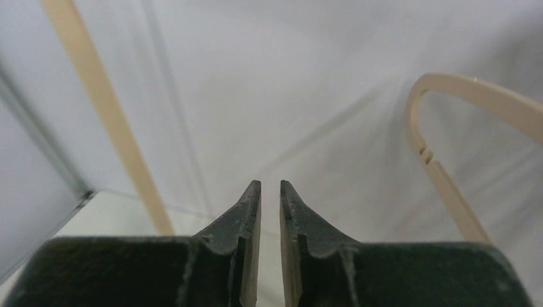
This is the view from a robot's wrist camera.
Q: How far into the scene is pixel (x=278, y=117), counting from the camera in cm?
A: About 40.2 centimetres.
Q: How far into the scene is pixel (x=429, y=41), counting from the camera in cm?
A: About 28.3 centimetres.
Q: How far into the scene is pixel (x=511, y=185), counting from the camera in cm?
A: About 35.6 centimetres.
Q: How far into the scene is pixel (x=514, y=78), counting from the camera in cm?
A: About 28.2 centimetres.
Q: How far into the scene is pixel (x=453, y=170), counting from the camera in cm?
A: About 36.9 centimetres.
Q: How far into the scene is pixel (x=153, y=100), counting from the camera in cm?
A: About 46.0 centimetres.
